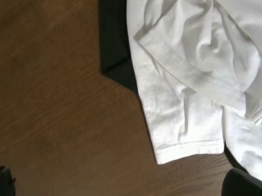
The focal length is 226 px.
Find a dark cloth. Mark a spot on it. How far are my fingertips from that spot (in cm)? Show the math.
Where the fingertips would meet: pixel (117, 179), depth: about 9.5 cm
Dark cloth: pixel (113, 36), depth: about 27.2 cm
Forward = object depth - fingertip depth = 27.2 - 9.5 = 17.7 cm
Right of the fingertips: about -0.4 cm
Down from the fingertips: about -10.8 cm
Straight-line distance = sqrt(forward^2 + right^2 + down^2) = sqrt(17.7^2 + (-0.4)^2 + (-10.8)^2) = 20.7 cm
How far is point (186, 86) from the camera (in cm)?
25.6
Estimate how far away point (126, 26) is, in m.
0.268
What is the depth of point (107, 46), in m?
0.275
